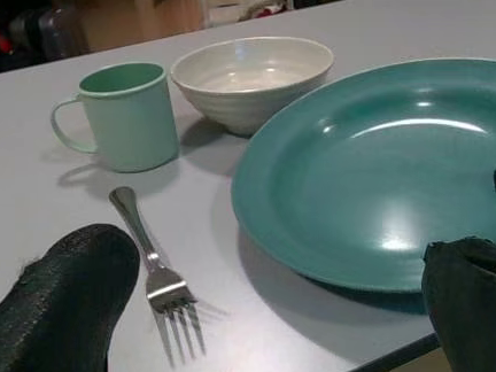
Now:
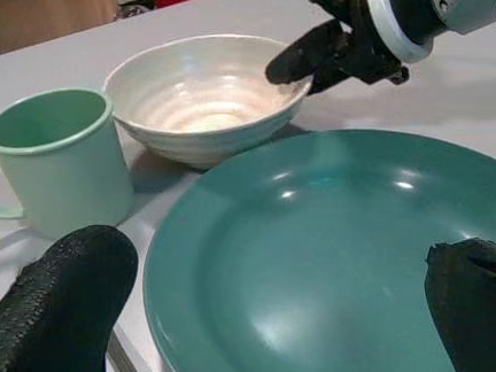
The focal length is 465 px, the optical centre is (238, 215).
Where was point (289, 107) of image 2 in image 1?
[305, 81]
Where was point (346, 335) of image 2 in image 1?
[317, 239]
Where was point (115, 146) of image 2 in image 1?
[166, 100]
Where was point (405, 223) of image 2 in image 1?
[386, 175]
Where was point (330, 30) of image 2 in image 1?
moved
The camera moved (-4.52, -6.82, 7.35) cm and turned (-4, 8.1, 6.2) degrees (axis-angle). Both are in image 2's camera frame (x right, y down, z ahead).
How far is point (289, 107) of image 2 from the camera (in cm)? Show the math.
Match in image 1: (305, 81)
Lens distortion: small
Without the rotation = (305, 81) rotated by (4, -8.1, -6.2) degrees = (223, 43)
Shift in x = 223 - 289 = -66 px
Pixels from centre = 223 - 238 = -15 px
Depth = (focal length * move right - pixels from centre * move ahead) / shift = (465 * (-4.52) - (-15) * 7.35) / (-66) = (-2101.8 - (-110.25)) / (-66) = -1991.55 / (-66) = 30.2 cm
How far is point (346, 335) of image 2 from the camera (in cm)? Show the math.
Match in image 1: (317, 239)
Lens distortion: small
Without the rotation = (317, 239) rotated by (4, -8.1, -6.2) degrees = (251, 201)
Shift in y = 201 - 335 = -134 px
Pixels from centre = 201 - 215 = -14 px
Depth = (focal length * move down - pixels from centre * move ahead) / shift = (465 * (-6.82) - (-14) * 7.35) / (-134) = (-3171.3 - (-102.9)) / (-134) = -3068.4 / (-134) = 22.9 cm
